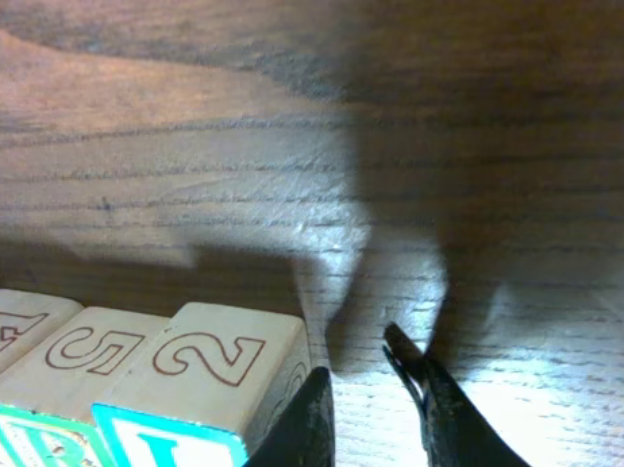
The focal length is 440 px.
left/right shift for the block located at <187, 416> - left: 30 mm
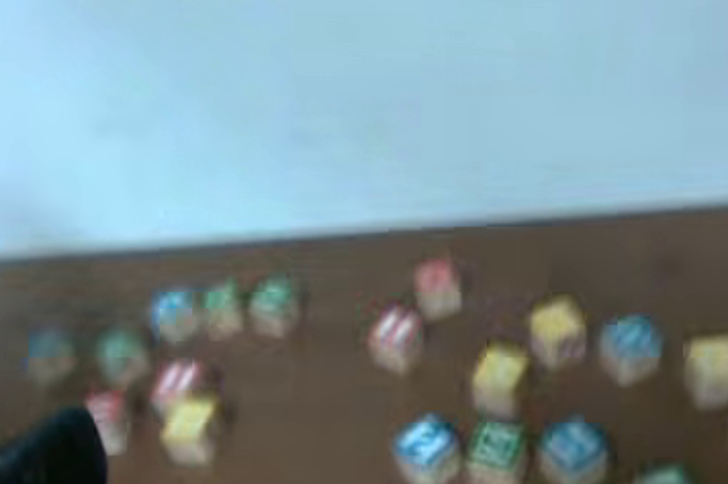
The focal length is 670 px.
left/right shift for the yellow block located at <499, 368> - right: 59 mm
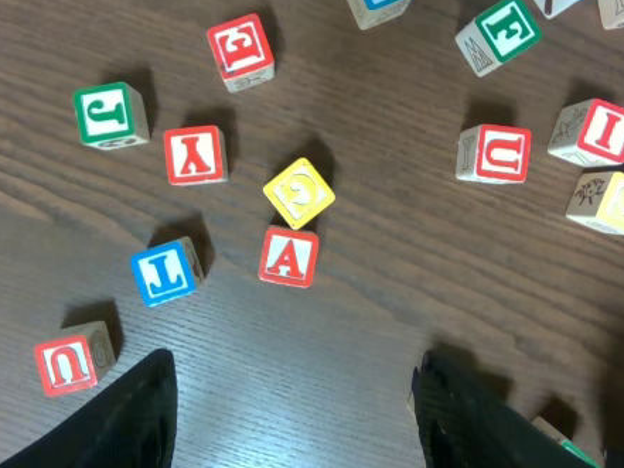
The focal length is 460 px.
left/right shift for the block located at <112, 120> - left: 99 mm
